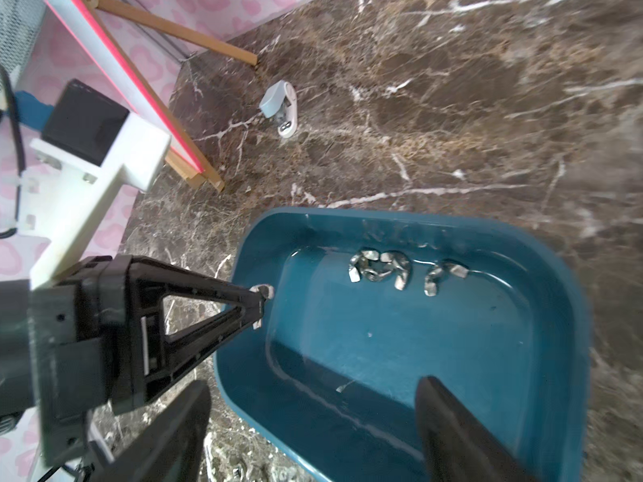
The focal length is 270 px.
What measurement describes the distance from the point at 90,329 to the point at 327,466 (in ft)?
0.54

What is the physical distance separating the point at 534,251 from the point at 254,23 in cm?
57.4

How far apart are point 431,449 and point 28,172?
0.629 ft

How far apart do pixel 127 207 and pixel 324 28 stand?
21.27 inches

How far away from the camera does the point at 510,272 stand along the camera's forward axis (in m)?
0.19

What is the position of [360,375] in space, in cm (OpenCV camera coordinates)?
(3.3, 10.8, 23.4)

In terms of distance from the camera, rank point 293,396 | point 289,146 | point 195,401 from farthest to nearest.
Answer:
1. point 289,146
2. point 293,396
3. point 195,401

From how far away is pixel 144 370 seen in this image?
0.12 metres

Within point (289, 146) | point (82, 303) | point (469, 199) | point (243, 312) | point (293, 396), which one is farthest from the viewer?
point (289, 146)

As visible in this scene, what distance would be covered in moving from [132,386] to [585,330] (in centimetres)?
20.2

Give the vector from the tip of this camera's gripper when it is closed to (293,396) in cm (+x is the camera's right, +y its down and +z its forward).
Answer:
(-2.1, 8.3, 15.3)

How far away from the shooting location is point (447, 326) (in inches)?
8.26

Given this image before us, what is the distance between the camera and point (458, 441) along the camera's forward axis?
67 mm

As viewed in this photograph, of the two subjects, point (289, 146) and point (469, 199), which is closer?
point (469, 199)

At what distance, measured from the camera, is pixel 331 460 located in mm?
185

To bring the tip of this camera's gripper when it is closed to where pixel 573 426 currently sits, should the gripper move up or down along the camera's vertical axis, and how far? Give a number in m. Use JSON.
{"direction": "down", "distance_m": 0.023}

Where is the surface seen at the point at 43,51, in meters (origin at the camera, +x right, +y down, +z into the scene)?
(-0.515, -0.328, 0.472)

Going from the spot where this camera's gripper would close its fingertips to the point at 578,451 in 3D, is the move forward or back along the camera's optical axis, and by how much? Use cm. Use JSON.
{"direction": "forward", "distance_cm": 2.3}

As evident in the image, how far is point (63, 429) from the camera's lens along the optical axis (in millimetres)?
96

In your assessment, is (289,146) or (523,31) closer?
(523,31)

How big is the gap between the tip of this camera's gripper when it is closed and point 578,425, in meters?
0.12

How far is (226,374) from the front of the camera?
238 mm

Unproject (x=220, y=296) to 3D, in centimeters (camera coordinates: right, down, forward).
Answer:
(-6.0, 3.1, 15.7)

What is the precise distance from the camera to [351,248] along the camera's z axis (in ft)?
0.87

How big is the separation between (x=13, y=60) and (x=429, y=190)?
23.80 inches

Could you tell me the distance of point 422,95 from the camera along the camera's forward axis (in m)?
0.27

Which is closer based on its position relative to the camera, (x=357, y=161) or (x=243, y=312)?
(x=243, y=312)
